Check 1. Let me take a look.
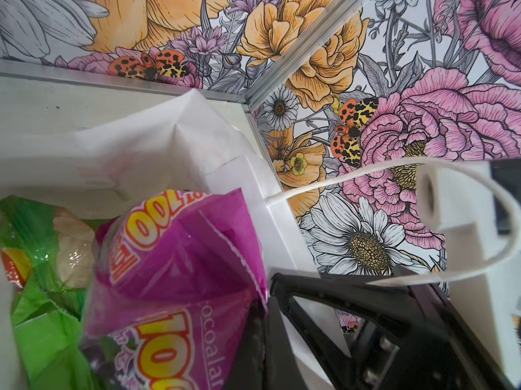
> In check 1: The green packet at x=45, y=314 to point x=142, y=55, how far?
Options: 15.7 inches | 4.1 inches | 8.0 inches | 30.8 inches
15.7 inches
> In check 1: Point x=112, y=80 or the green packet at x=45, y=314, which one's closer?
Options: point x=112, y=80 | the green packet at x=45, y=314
the green packet at x=45, y=314
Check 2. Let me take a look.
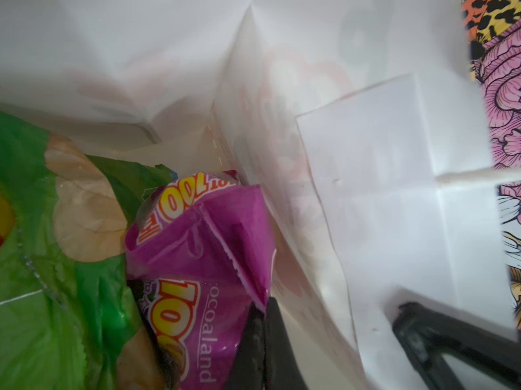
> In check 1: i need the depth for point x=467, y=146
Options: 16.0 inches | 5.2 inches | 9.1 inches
16.0 inches
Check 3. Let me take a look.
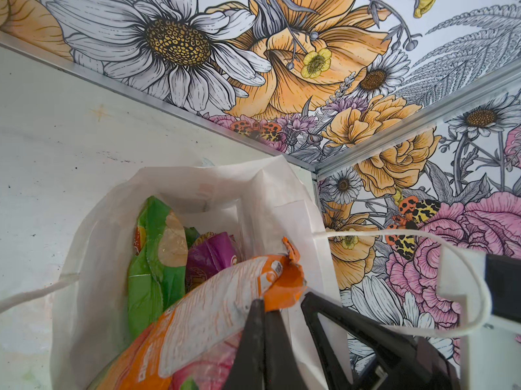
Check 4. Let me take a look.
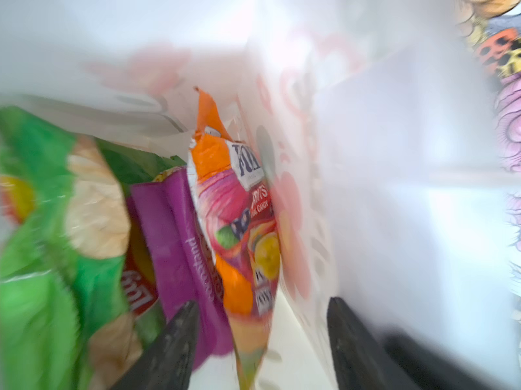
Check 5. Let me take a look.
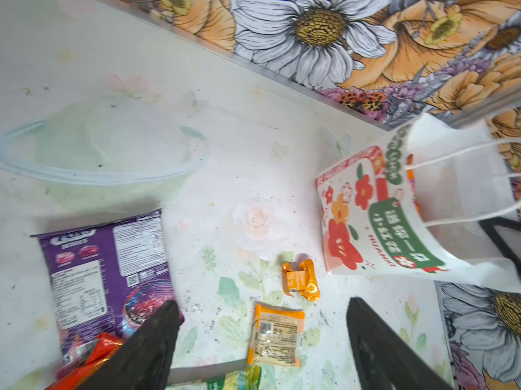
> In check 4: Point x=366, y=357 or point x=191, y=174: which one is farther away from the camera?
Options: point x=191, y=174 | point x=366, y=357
point x=191, y=174
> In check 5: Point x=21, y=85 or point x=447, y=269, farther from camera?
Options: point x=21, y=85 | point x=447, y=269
point x=21, y=85
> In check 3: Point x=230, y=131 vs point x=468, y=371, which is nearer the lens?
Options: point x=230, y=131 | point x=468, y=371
point x=468, y=371
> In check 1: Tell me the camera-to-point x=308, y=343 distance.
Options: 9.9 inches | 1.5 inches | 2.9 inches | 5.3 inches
5.3 inches
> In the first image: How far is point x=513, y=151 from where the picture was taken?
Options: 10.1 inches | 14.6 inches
14.6 inches
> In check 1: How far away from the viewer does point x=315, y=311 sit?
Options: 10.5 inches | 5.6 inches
5.6 inches
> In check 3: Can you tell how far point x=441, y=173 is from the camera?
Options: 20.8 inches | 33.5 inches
20.8 inches
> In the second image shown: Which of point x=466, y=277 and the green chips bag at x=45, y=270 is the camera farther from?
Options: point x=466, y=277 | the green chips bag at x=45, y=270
the green chips bag at x=45, y=270
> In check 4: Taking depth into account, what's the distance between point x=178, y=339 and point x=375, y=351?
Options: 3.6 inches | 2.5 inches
2.5 inches
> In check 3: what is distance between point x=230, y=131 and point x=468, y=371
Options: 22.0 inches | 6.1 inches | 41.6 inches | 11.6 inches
22.0 inches
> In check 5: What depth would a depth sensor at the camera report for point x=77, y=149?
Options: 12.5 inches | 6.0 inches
12.5 inches
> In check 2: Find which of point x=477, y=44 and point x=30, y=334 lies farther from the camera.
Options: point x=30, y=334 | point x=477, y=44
point x=477, y=44
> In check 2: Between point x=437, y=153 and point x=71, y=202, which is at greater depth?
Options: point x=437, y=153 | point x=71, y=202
point x=71, y=202
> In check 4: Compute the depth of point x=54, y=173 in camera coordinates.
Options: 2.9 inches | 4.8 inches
4.8 inches
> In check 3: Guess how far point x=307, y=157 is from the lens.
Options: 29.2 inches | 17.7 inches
29.2 inches
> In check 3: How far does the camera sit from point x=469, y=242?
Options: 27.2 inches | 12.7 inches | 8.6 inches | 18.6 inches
18.6 inches
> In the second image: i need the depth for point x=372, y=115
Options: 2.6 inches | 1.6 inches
2.6 inches
